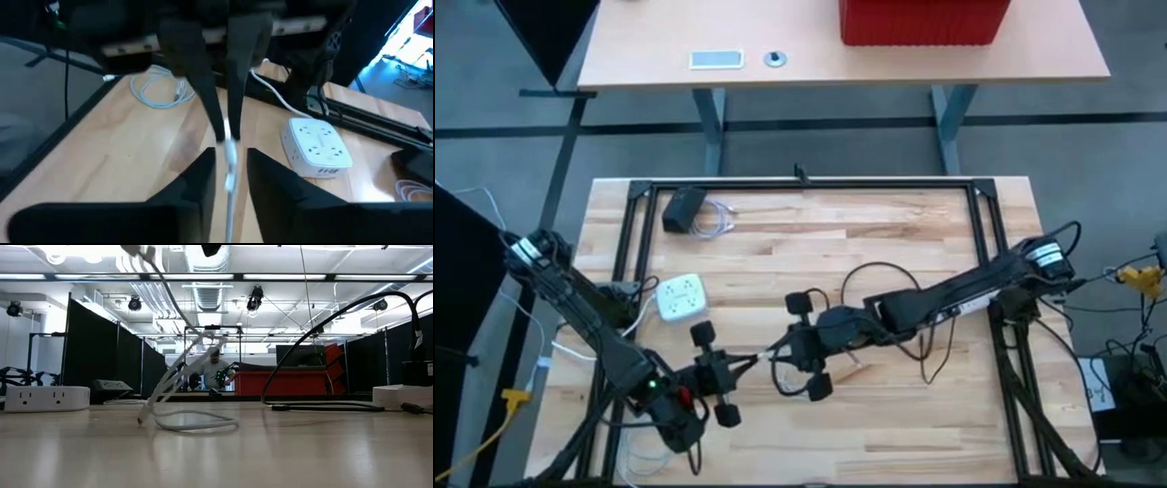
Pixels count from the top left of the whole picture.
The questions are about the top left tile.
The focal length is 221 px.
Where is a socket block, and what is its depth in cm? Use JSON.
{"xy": [315, 145], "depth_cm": 38.0}
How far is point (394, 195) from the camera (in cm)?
39.5
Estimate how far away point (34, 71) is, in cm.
152.9
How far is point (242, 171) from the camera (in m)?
0.36
